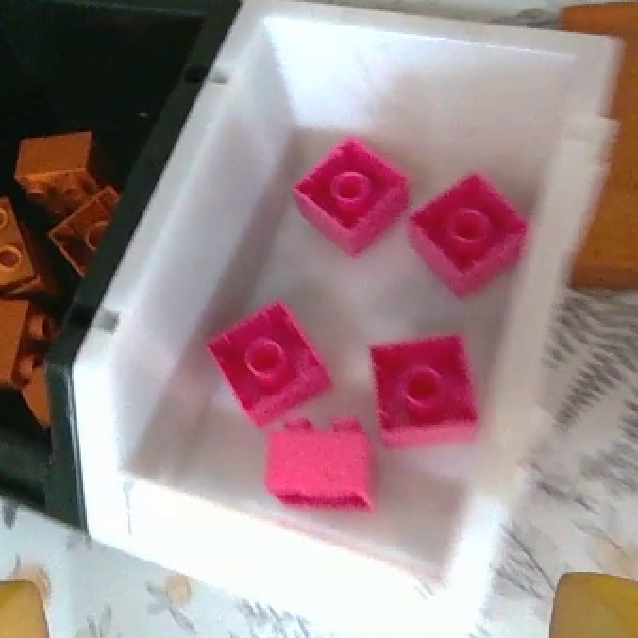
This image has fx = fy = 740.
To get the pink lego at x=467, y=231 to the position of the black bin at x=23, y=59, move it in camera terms 17.5 cm left, 7.9 cm up and 4.8 cm forward.
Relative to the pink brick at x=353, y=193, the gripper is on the left.
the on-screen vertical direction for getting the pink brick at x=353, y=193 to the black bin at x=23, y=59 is up
